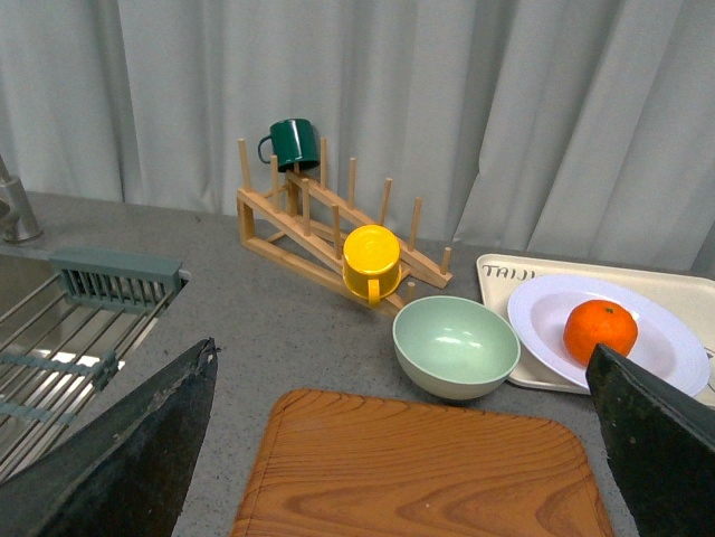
how far left right up down to get on the wooden board located at column 351, row 464
Report lengths in mm.
15 left; 277 down
Is the gripper going to be short of the wooden board located at column 351, row 464 even after moving 310 mm in the direction it points? Write 1 for yes and 0 for no.
0
